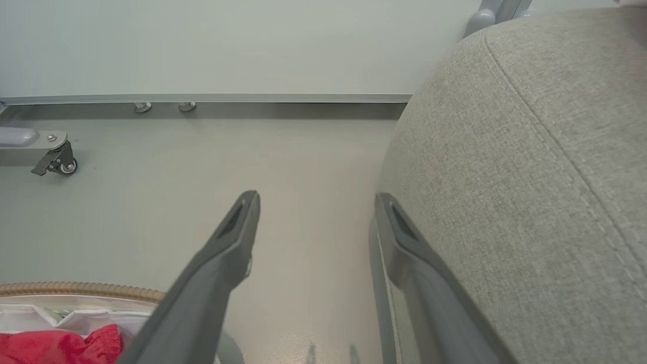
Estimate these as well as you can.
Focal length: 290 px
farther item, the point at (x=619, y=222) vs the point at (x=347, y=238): the point at (x=347, y=238)
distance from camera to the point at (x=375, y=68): 52.4 cm
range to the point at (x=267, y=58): 50.1 cm
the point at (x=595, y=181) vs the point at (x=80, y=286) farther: the point at (x=80, y=286)
